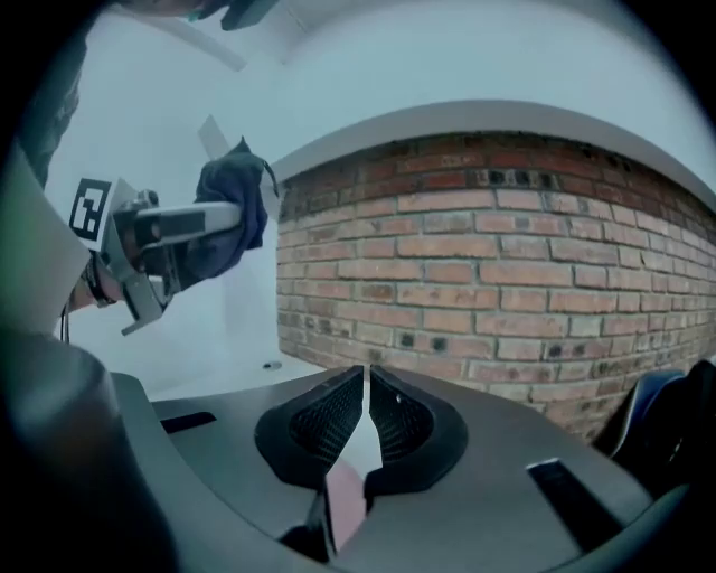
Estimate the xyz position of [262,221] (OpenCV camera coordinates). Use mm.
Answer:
(-109, -70, 161)

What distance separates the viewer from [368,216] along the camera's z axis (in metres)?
0.441

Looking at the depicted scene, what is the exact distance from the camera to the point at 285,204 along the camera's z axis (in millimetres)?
596

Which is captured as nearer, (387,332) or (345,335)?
(387,332)

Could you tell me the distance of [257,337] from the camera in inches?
22.11

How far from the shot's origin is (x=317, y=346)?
53.1cm

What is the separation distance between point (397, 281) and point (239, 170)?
1.202 feet

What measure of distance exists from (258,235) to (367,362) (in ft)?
1.340

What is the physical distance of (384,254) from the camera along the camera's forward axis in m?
0.425

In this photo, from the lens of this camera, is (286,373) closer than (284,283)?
Yes

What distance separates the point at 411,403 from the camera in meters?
0.067

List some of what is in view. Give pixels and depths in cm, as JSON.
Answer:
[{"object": "brick wall", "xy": [505, 279], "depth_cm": 30.1}, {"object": "cloth", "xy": [238, 196], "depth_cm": 12.8}]

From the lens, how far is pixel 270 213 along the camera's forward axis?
579 millimetres

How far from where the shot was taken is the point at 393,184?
0.408 meters

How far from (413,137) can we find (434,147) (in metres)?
0.067

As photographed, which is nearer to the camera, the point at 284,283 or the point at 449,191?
the point at 449,191

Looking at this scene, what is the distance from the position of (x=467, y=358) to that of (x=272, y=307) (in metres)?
0.661

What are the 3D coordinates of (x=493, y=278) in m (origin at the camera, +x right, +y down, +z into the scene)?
(0.279, -0.017, 0.312)
